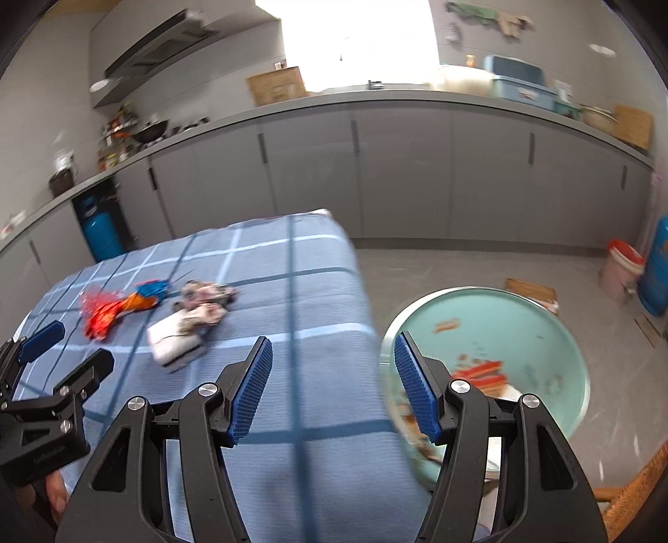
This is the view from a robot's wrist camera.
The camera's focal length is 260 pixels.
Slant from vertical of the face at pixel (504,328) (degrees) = 3
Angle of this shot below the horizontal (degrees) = 34
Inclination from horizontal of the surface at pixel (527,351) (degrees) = 84
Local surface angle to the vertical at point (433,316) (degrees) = 8
